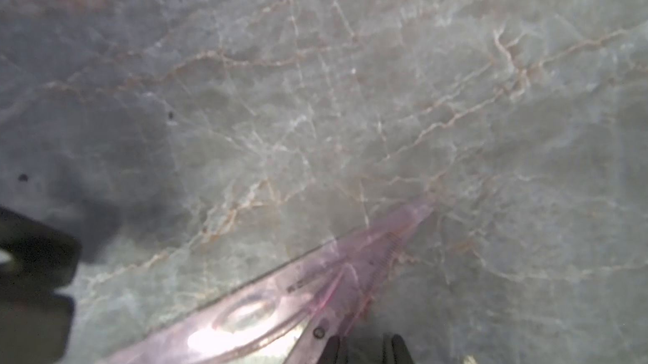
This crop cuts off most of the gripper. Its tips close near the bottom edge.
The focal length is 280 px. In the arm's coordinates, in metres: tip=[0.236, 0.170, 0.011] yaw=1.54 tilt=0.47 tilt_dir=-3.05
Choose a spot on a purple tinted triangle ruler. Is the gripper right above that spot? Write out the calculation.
Purple tinted triangle ruler: at (320, 291)
Spot straight below the gripper: (363, 349)
Offset right in the picture ≈ -0.016 m
Offset up in the picture ≈ 0.020 m
Picture right, in the arm's axes = (cos(yaw), sin(yaw)) = (cos(1.54), sin(1.54)) = (0.031, 1.000)
Picture up, in the arm's axes = (-sin(yaw), cos(yaw)) = (-1.000, 0.031)
Move = offset right × picture right + offset up × picture up = -0.016 × (0.031, 1.000) + 0.020 × (-1.000, 0.031) = (-0.020, -0.015) m
New position = tip + move = (0.236, 0.170) + (-0.020, -0.015) = (0.216, 0.155) m
Length of the move = √((-0.020)² + (-0.015)²) = 0.025 m
Lined up (within 0.02 m)? 0.025 ≥ 0.02, so no
